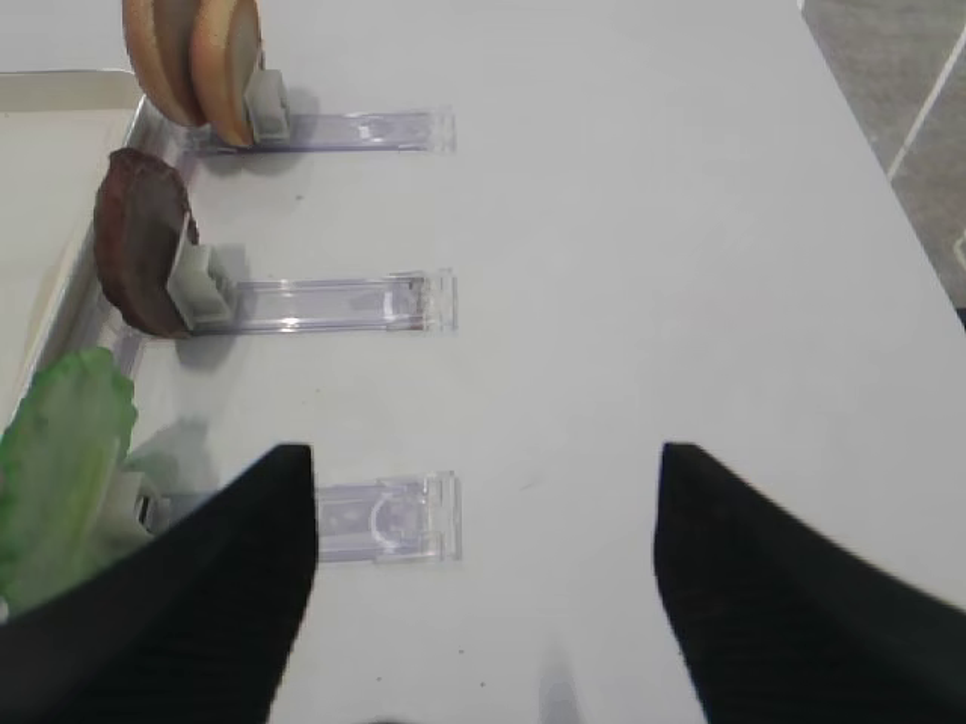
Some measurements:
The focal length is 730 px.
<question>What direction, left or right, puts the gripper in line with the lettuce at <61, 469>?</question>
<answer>left</answer>
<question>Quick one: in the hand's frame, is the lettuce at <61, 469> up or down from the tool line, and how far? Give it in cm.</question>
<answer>7.0 centimeters down</answer>
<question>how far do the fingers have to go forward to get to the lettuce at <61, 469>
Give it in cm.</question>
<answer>12.1 centimeters</answer>
